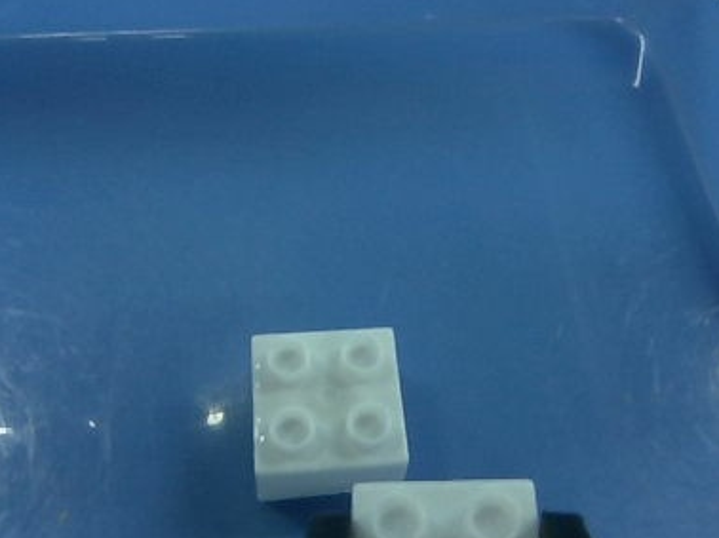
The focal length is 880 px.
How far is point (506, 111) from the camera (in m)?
0.263
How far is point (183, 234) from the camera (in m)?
0.231
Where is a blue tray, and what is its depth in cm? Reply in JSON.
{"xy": [86, 147], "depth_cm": 24.4}
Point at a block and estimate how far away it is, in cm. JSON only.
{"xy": [328, 392], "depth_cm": 18.8}
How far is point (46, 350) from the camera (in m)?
0.210
